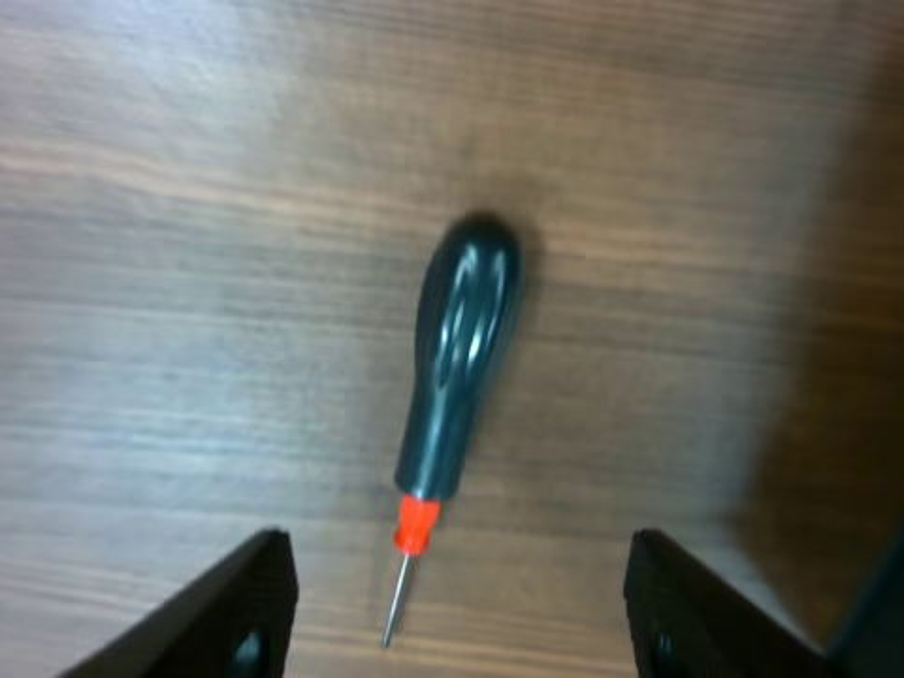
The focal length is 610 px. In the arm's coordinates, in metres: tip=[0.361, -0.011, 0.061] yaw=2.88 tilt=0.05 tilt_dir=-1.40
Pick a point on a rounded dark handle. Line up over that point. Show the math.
Rounded dark handle: pixel (471, 298)
Where the gripper would land: (467, 387)
Gap right in the picture: about 0.001 m
Gap up in the picture: about 0.023 m
Picture right, in the arm's axes = (cos(yaw), sin(yaw)) = (cos(2.88), sin(2.88)) = (-0.966, 0.259)
Picture up, in the arm's axes = (-sin(yaw), cos(yaw)) = (-0.259, -0.966)
Move = gap right * picture right + gap up * picture up = 0.001 * (-0.966, 0.259) + 0.023 * (-0.259, -0.966) = (-0.007, -0.022) m
Target = tip + move = (0.361, -0.011) + (-0.007, -0.022) = (0.354, -0.033) m
Distance to move = sqrt((-0.007)^2 + (-0.022)^2) = 0.023 m
Lined up to begin with (within 0.02 m)? 0.023 >= 0.02, so no
